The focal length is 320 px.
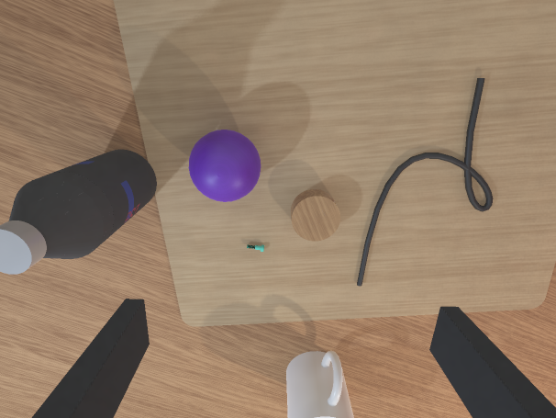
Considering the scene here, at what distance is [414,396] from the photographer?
45.2 cm

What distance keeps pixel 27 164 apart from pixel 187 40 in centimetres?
21.5

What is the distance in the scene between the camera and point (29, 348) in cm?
41.7

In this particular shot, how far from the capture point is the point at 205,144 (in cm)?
26.8

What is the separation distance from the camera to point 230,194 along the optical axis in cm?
27.8

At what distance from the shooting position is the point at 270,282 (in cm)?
38.0

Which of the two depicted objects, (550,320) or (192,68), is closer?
(192,68)

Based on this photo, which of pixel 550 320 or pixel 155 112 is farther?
pixel 550 320

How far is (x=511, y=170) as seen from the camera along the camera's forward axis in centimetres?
33.4

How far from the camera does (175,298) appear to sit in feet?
1.28

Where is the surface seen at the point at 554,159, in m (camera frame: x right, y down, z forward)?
(0.283, -0.051, 0.330)

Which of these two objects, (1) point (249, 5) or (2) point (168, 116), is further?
(2) point (168, 116)

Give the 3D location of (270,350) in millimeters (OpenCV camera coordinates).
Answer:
(-11, 189, 421)

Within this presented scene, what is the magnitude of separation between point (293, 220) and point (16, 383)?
1.527 feet

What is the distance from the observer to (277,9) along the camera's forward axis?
11.05 inches

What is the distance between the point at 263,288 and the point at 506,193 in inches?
11.36

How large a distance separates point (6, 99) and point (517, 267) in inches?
22.83
